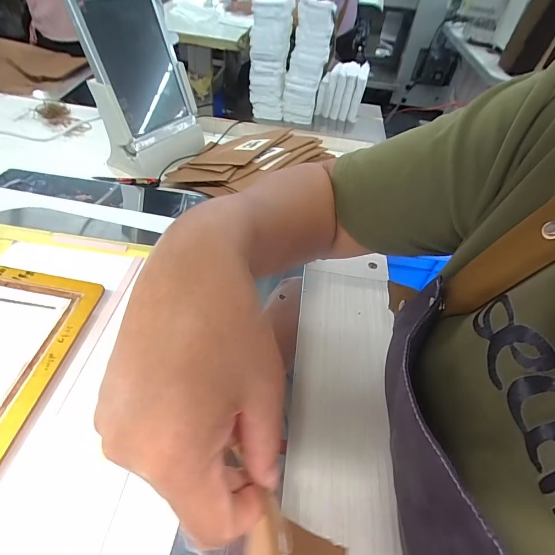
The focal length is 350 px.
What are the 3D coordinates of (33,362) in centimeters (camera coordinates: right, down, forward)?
(-21.3, 7.4, 30.2)

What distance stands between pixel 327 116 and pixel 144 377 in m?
1.75

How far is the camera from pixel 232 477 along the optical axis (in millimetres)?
174

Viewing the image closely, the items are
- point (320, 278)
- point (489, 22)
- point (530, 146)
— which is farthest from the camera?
point (489, 22)

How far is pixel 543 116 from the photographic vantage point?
0.21 meters

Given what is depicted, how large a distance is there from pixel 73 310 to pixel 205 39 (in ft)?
5.39

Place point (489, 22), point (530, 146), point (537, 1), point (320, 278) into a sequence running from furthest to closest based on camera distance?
point (489, 22) → point (537, 1) → point (320, 278) → point (530, 146)

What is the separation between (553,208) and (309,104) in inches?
60.40

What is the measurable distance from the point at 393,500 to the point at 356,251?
0.22 metres

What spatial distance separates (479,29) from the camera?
1.98 metres

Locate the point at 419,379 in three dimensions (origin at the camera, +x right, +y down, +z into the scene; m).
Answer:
(0.092, 0.067, 0.230)

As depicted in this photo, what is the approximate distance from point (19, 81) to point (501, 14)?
2352 mm

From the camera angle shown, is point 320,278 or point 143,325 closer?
point 143,325

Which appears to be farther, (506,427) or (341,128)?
(341,128)

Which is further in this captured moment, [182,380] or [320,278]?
[320,278]

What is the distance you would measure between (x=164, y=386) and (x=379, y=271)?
0.39 meters

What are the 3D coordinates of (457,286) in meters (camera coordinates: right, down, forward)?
(0.122, 0.007, 0.242)

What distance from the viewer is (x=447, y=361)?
22.4 cm

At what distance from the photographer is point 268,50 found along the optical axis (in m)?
1.44

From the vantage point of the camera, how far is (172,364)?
0.13 m

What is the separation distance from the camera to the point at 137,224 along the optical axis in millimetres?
460

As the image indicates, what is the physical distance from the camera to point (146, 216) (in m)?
0.47

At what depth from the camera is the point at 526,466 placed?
7.06 inches
